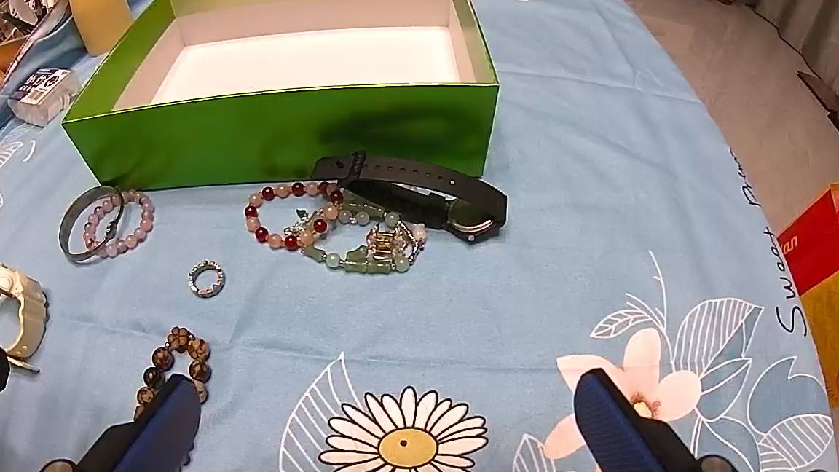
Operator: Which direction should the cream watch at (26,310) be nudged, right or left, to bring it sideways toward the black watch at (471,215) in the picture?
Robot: Right.
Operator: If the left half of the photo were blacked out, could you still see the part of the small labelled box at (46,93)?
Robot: No.
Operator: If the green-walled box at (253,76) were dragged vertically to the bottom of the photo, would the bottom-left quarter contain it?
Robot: Yes.
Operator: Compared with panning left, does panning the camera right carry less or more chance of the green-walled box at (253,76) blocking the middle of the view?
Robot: Less.
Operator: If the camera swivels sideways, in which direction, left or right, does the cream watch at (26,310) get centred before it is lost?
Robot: Left.
